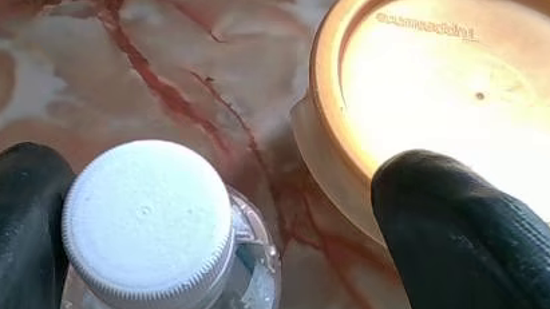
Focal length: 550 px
Q1. The white cap: how wide? In centimeters, please.
A1. Roughly 2.8 centimeters.

Q2. Distance of the white cap from the lens? In centimeters, please.
A2. Roughly 8.7 centimeters.

